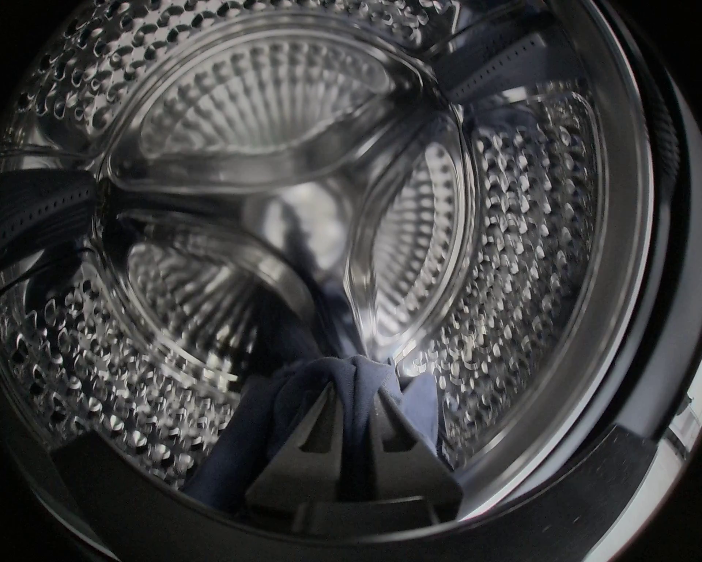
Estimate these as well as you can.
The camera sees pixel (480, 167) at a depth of 21.4 centimetres.
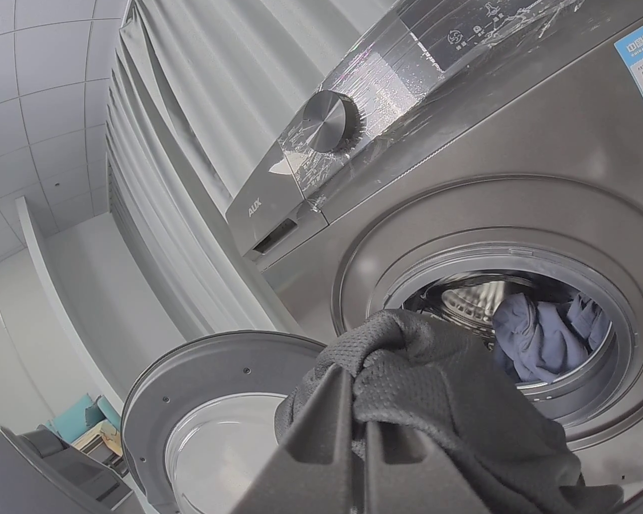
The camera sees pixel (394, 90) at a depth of 17.7 centimetres.
